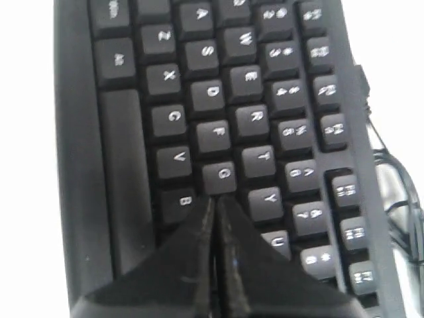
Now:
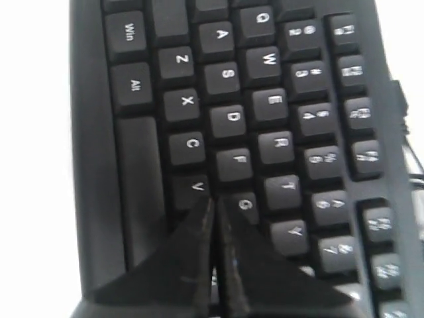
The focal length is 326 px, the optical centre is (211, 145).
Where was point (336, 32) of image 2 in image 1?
[305, 17]
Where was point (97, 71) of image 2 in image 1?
[80, 46]
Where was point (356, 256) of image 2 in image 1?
[325, 219]
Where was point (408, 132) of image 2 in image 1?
[370, 112]
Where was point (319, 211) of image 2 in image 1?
[292, 180]
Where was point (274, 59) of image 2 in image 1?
[250, 40]
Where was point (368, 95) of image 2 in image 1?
[334, 74]
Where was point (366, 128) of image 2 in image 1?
[332, 104]
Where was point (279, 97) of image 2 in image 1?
[255, 74]
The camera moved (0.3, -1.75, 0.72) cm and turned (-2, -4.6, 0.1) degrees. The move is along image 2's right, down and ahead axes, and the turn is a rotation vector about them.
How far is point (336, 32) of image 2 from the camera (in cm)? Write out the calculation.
In image 1: (305, 17)
Lens distortion: small
Without the rotation = (305, 17) rotated by (2, 4.6, -0.1) degrees = (335, 0)
Shift in y = 0 - 32 = -32 px
Pixels from centre = 0 - 145 = -145 px
Depth = (focal length * move down - pixels from centre * move ahead) / shift = (326 * (-1.75) - (-145) * 0.72) / (-32) = (-570.5 - (-104.4)) / (-32) = -466.1 / (-32) = 14.6 cm
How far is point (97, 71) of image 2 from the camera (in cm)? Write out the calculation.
In image 1: (80, 46)
Lens distortion: small
Without the rotation = (80, 46) rotated by (2, 4.6, -0.1) degrees = (108, 37)
Shift in y = 37 - 71 = -34 px
Pixels from centre = 37 - 145 = -108 px
Depth = (focal length * move down - pixels from centre * move ahead) / shift = (326 * (-1.75) - (-108) * 0.72) / (-34) = (-570.5 - (-77.76)) / (-34) = -492.74 / (-34) = 14.5 cm
